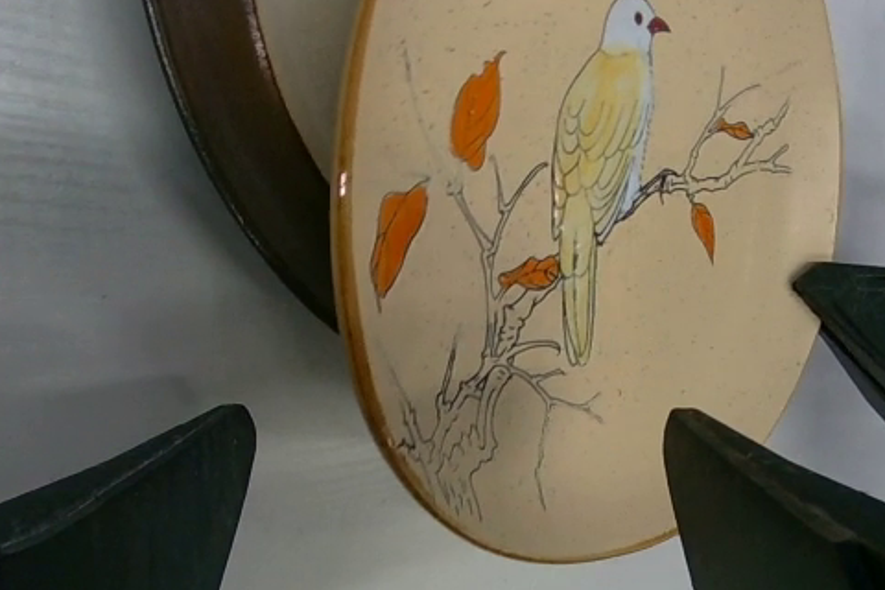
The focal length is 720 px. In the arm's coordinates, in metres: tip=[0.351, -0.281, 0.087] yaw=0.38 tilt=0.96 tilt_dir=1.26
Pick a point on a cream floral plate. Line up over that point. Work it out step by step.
Cream floral plate: at (589, 135)
Where the gripper would land: (434, 412)
Gap right in the picture ~ 0.063 m
Gap up in the picture ~ 0.062 m
Picture right, in the arm's axes = (cos(yaw), sin(yaw)) = (cos(0.38), sin(0.38)) = (0.929, 0.371)
Picture up, in the arm's axes = (-sin(yaw), cos(yaw)) = (-0.371, 0.929)
Move = gap right * picture right + gap up * picture up = 0.063 * (0.929, 0.371) + 0.062 * (-0.371, 0.929) = (0.036, 0.081) m
New position = tip + move = (0.351, -0.281) + (0.036, 0.081) = (0.387, -0.200) m
Length of the move = sqrt(0.036**2 + 0.081**2) = 0.089 m
Lined up to begin with (within 0.02 m)? 0.089 >= 0.02, so no
